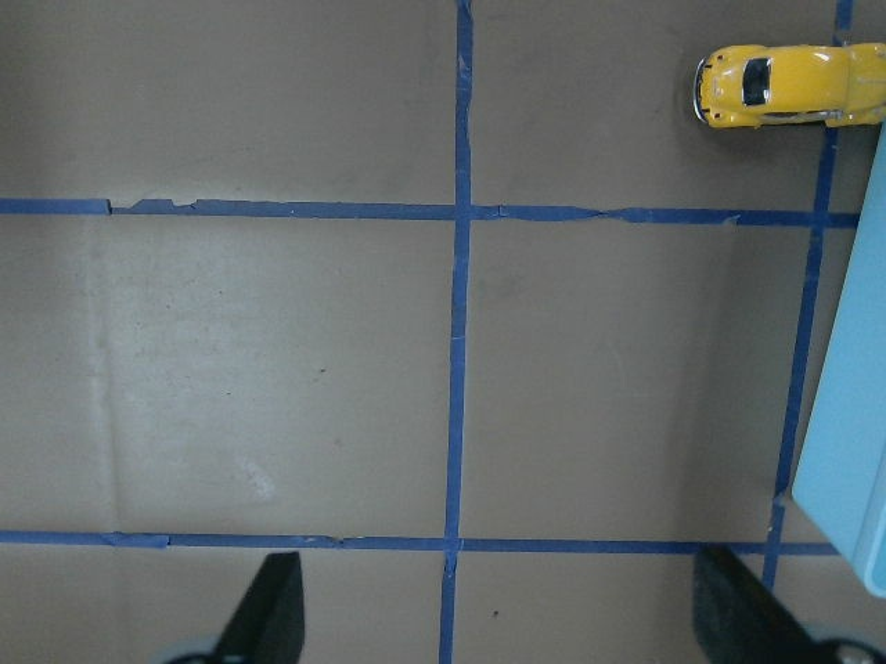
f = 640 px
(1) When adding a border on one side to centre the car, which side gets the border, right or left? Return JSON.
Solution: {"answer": "right"}
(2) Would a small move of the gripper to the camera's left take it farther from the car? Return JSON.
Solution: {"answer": "yes"}
